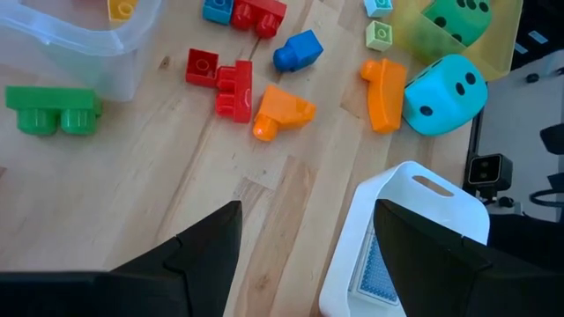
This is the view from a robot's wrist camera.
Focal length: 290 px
- From the viewpoint of someone facing the lens, which side is the teal die at <447, 89> on when compared to the red block at <261, 13>, left or right?
- left
- To carry something from the blue block at <300, 52> over to the teal die at <447, 89>, which direction in the camera image does the arm travel, left or right?
- right
- In a Cartesian frame with y pointing up over the image, would subtracting the y of the red block at <261, 13> from the y of the orange block at <286, 113> give a negative or positive number?
- negative
